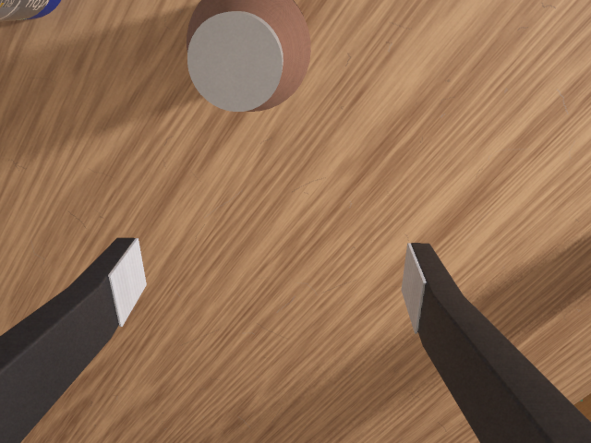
Of the spot at pixel <440, 229> and the bottle seen at <247, 52>, the lower depth value goes to the bottle seen at <247, 52>.
The distance between the camera and the spot at pixel <13, 104> comes out to 30.1 cm.
The vector from the spot at pixel <119, 118> to the bottle seen at <247, 52> has a length of 19.8 cm.
Measured from the camera, the spot at pixel <27, 222> is 34.1 cm away.
